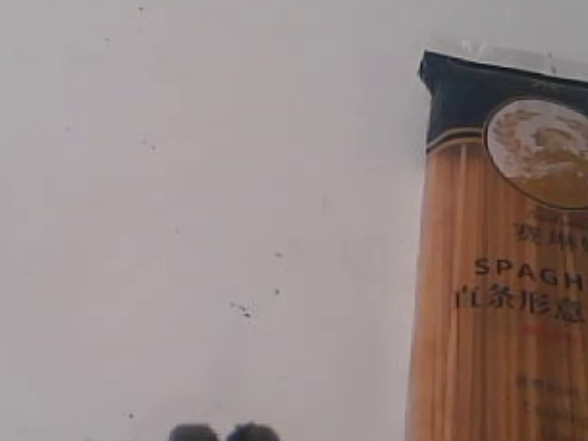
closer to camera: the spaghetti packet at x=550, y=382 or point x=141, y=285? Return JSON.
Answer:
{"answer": "spaghetti packet at x=550, y=382"}
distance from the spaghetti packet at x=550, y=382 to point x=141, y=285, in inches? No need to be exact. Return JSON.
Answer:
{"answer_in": 5}
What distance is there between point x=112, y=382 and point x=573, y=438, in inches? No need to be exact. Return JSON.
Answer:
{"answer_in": 5}
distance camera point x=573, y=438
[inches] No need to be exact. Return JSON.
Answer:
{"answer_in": 11}
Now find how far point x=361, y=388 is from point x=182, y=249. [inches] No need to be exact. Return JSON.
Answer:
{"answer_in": 3}
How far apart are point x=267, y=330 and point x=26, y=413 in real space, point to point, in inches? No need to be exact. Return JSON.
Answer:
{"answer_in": 3}
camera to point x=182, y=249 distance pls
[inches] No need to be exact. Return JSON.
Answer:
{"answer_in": 14}
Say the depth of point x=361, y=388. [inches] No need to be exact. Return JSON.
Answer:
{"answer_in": 12}
